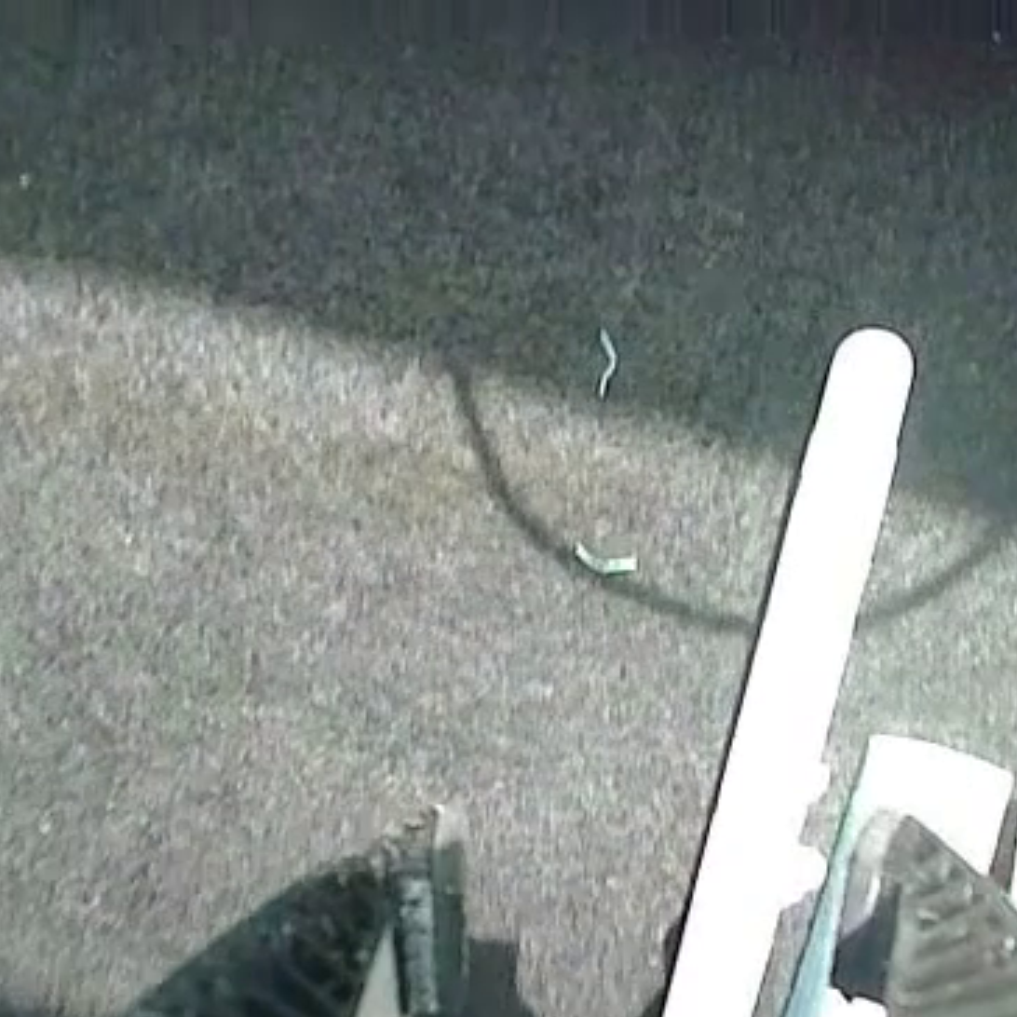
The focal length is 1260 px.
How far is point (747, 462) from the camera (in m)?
0.187
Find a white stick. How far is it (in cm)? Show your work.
Pixel: (800, 674)
Edges: (714, 801), (804, 822)
Apparent span = sqrt((804 - 714)^2 + (822 - 801)^2) = 92 px
Physical span ≈ 1.4 cm
Distance from the camera = focal length * physical span / apparent span = 1260 * 1.4 / 92 = 19.2 cm
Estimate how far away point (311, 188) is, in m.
0.182
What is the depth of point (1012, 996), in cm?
10.3
